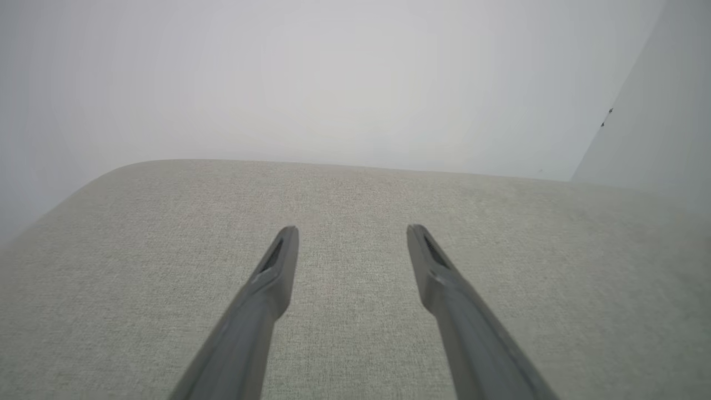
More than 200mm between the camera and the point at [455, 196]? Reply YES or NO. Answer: YES
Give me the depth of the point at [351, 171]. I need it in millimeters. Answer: ~446mm
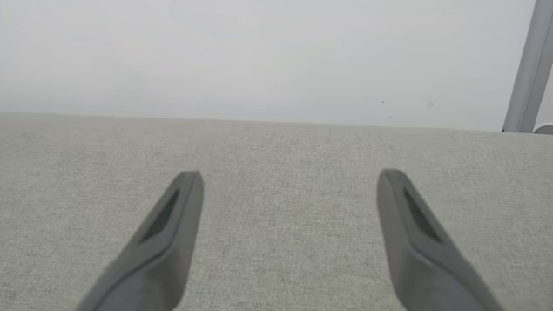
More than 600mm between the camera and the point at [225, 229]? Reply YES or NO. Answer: NO
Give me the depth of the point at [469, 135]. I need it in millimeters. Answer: ~406mm
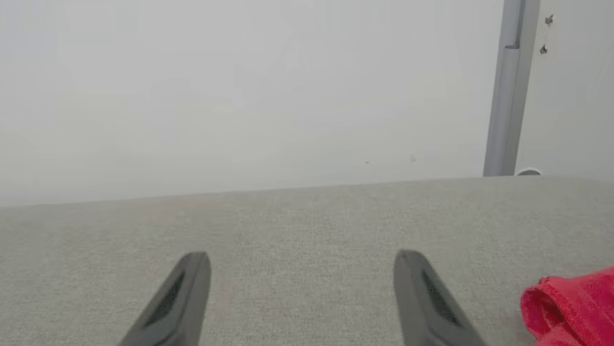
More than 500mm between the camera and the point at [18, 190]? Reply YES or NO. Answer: YES
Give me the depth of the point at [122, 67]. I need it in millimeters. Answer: ~593mm
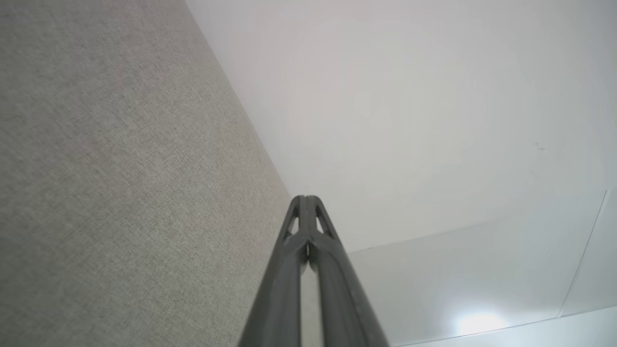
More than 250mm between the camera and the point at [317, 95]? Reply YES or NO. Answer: YES
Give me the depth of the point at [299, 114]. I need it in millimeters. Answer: ~594mm
